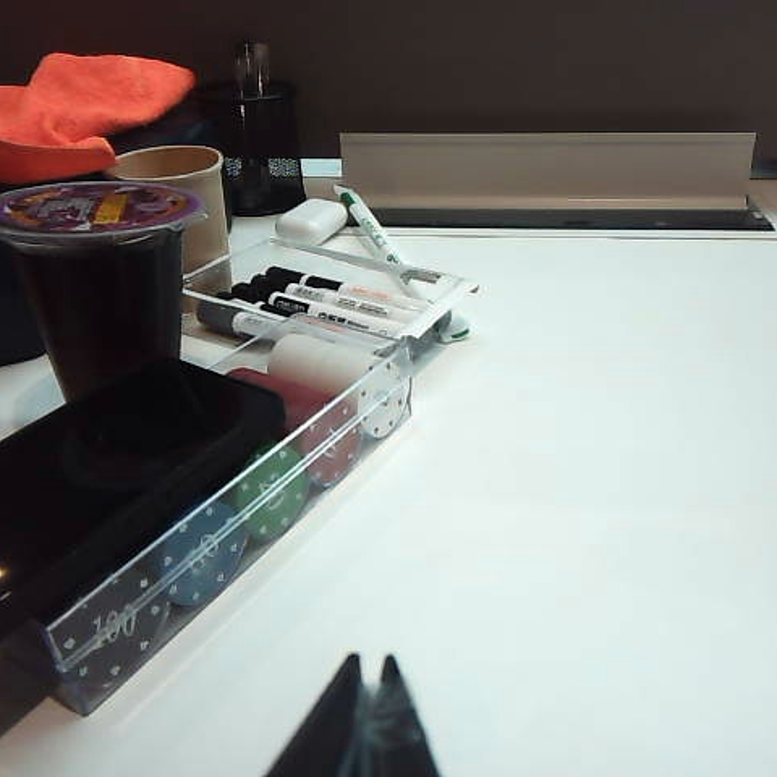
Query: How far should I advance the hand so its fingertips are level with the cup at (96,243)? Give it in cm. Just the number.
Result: 21.1
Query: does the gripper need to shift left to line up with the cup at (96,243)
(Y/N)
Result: Y.
